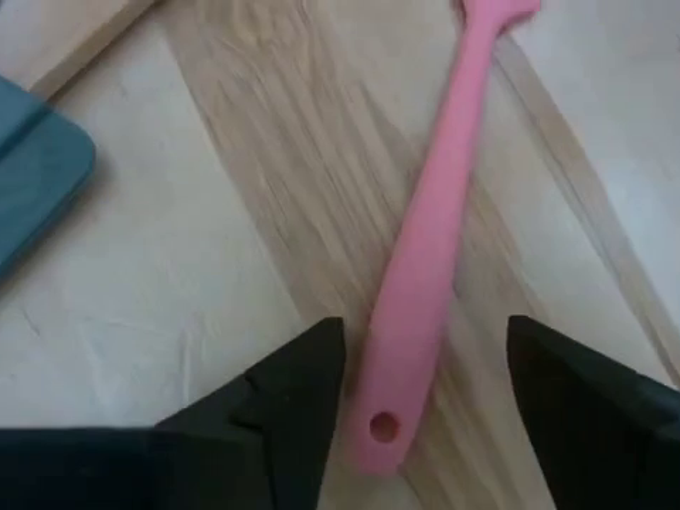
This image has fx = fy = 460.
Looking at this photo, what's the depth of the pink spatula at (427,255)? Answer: Somewhere near 98 millimetres.
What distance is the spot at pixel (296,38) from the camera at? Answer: It's 120 millimetres away.
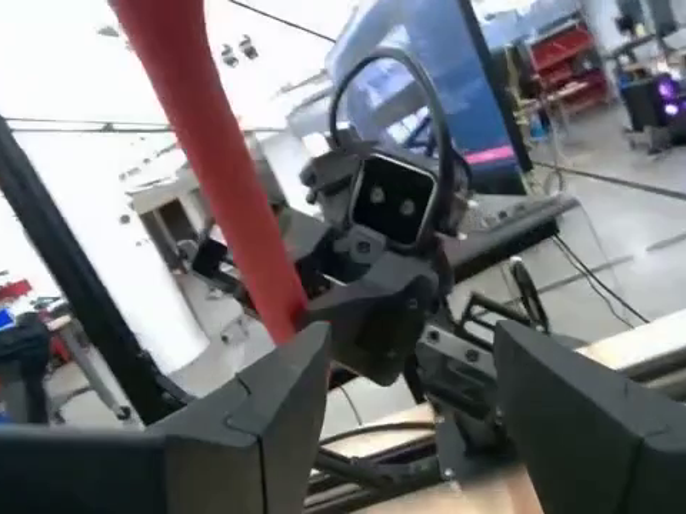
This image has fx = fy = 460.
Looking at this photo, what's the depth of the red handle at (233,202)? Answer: Somewhere near 153 millimetres.
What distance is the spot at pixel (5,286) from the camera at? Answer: It's 4941 millimetres away.
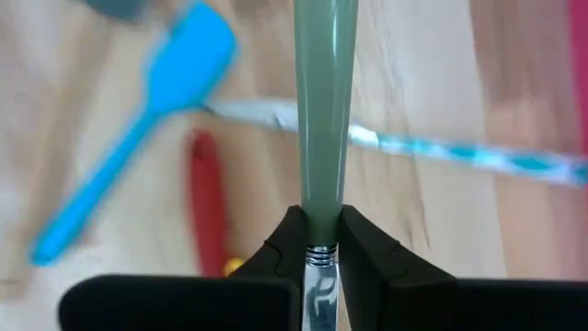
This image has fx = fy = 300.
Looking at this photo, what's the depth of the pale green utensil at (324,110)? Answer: Somewhere near 78 millimetres.
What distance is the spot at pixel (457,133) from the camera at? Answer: It's 174 millimetres away.
